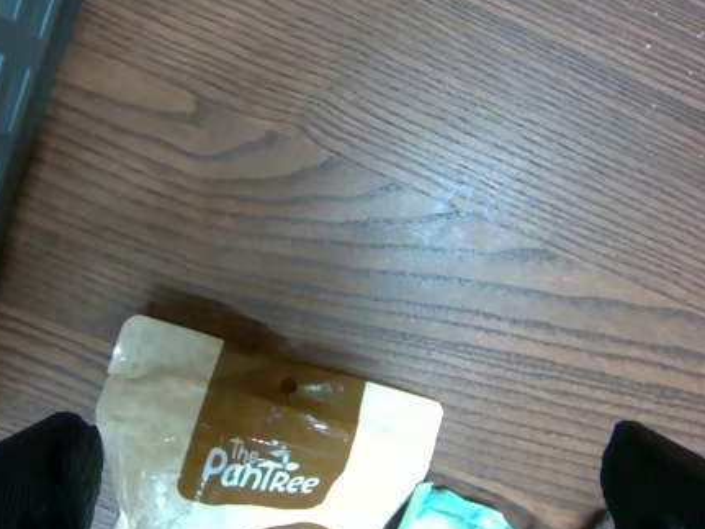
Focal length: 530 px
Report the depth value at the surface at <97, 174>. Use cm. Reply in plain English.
The distance from the camera to the surface at <97, 174> is 24.1 centimetres.
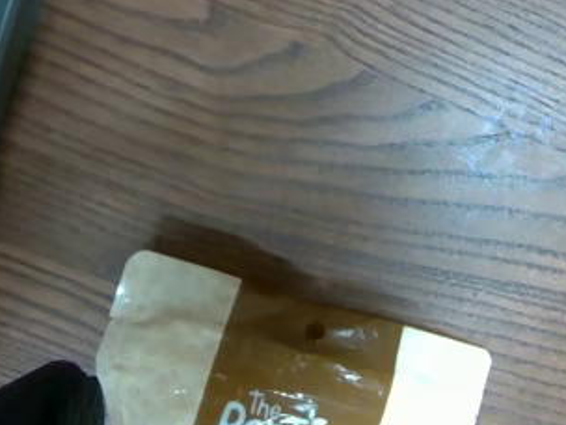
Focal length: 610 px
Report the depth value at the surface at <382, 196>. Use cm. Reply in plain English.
The distance from the camera to the surface at <382, 196> is 25.1 centimetres.
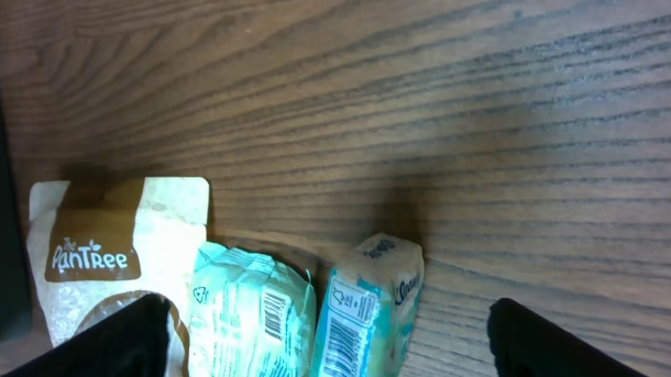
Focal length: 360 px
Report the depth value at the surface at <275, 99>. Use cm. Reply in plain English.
The distance from the camera to the surface at <275, 99> is 18.7 centimetres.
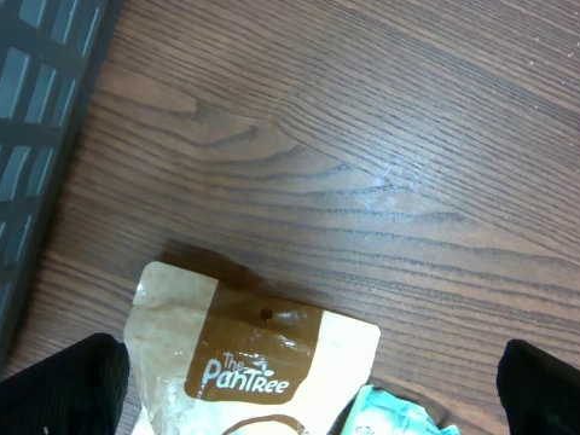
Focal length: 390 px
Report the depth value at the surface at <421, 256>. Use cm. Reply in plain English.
The distance from the camera to the surface at <421, 256> is 25.7 centimetres.
